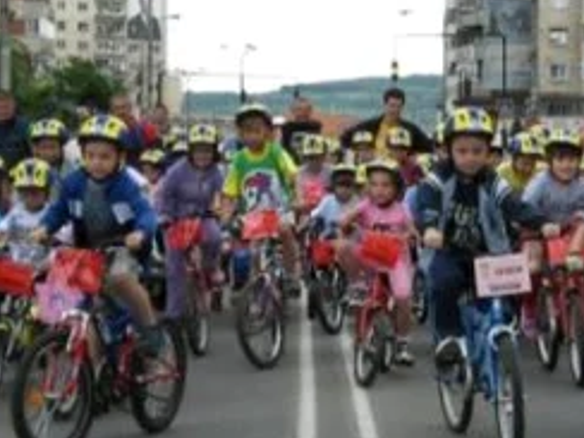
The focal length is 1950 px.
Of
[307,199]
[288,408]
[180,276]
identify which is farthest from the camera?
[307,199]

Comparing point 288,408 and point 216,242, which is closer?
point 288,408

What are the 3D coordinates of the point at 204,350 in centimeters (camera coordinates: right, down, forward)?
(-74, 112, 1666)

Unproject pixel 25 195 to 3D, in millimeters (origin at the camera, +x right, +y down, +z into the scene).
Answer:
(-1899, -169, 13993)

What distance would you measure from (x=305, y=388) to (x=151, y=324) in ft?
9.45

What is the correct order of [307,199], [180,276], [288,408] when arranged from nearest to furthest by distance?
[288,408]
[180,276]
[307,199]

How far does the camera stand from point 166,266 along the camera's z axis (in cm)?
1504

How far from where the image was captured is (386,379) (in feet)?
47.4

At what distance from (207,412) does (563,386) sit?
116 inches

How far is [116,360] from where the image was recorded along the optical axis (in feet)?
36.8

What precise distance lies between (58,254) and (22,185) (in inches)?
119

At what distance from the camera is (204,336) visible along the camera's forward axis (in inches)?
663

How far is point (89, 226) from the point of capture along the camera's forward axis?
37.0 ft

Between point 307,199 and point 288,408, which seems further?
point 307,199

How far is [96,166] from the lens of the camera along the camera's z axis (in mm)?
11250

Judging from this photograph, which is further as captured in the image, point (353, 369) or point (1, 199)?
point (1, 199)

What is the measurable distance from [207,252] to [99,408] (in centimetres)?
547

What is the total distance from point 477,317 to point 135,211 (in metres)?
2.07

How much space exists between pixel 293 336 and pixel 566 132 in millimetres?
4169

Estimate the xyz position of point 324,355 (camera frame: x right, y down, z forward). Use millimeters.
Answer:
(273, 1151, 16414)

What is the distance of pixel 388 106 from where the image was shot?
20.5 meters

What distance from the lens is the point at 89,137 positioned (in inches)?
448

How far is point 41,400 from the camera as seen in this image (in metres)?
10.3
